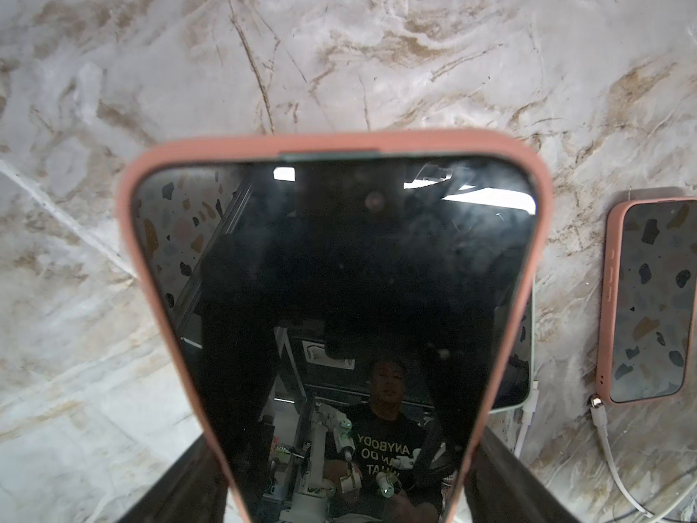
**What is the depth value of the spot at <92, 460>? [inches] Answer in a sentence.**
From the viewpoint of this photo, the spot at <92, 460> is 7.2 in away.

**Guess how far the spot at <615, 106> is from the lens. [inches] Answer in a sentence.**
Along the camera's viewing axis, the spot at <615, 106> is 8.5 in out.

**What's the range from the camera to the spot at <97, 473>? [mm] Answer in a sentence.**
The spot at <97, 473> lies at roughly 184 mm from the camera.

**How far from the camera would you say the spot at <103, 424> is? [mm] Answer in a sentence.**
Looking through the camera, the spot at <103, 424> is about 182 mm away.

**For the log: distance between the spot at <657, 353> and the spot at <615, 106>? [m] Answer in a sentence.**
Going straight from the spot at <657, 353> to the spot at <615, 106> covers 0.179 m.

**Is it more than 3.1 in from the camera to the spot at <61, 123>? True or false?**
True

